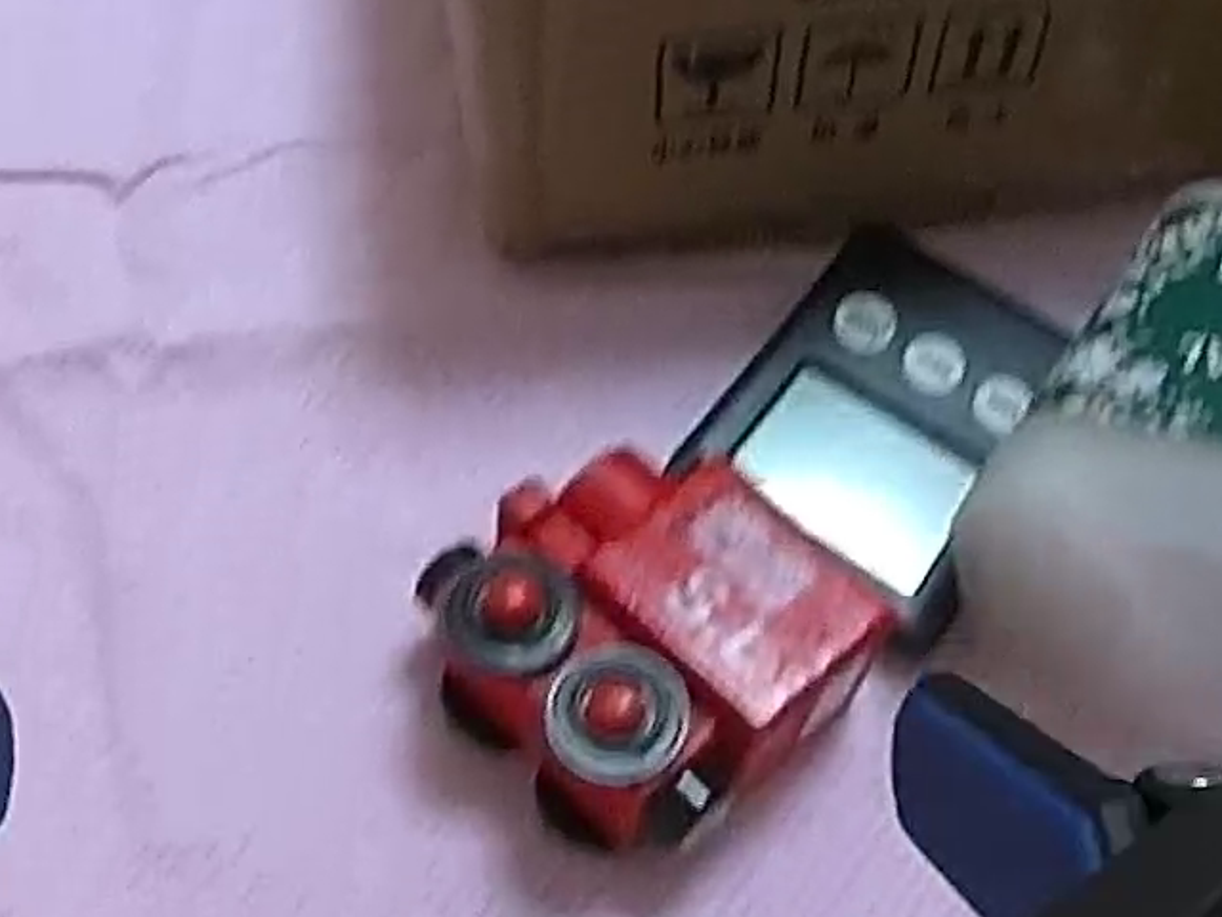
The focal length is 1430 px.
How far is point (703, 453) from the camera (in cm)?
22.3
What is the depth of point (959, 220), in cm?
25.8
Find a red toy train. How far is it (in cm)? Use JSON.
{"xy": [644, 633], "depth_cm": 18.4}
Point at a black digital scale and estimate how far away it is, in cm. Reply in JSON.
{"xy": [867, 417], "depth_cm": 22.7}
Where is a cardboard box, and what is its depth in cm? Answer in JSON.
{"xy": [718, 12], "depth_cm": 21.2}
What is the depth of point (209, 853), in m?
0.20
